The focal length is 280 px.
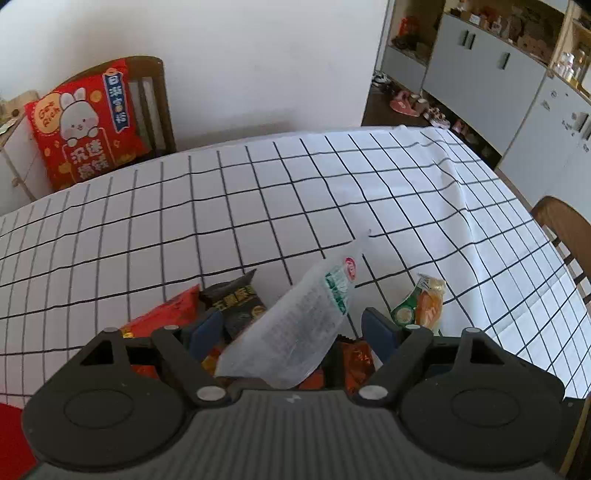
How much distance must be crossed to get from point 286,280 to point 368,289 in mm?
75

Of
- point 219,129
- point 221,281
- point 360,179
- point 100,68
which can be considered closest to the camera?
point 221,281

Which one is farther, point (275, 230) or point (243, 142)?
point (243, 142)

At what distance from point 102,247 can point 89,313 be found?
75 mm

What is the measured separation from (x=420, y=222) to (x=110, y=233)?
35.0 centimetres

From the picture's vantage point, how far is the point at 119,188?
0.964ft

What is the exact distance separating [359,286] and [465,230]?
0.16m

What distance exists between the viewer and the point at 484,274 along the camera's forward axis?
262 mm

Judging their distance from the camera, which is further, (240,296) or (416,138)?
(416,138)

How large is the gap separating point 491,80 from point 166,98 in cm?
199.3

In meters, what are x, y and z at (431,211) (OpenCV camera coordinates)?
(0.167, -0.043, 0.307)

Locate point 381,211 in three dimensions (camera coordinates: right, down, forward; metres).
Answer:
(0.098, -0.040, 0.299)

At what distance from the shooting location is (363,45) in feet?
2.74

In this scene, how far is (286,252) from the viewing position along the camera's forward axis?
10.23 inches

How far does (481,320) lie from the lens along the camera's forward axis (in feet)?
0.74

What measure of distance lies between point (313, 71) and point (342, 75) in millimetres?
130

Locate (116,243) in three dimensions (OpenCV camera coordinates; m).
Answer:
(-0.187, -0.003, 0.250)

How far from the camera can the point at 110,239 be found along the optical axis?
25.3 cm

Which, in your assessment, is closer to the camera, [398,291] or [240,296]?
[240,296]

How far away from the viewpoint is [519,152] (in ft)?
4.34

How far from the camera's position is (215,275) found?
24.1 centimetres

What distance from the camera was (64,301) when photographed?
0.678 feet

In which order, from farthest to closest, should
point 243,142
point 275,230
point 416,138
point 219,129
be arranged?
point 219,129
point 416,138
point 243,142
point 275,230
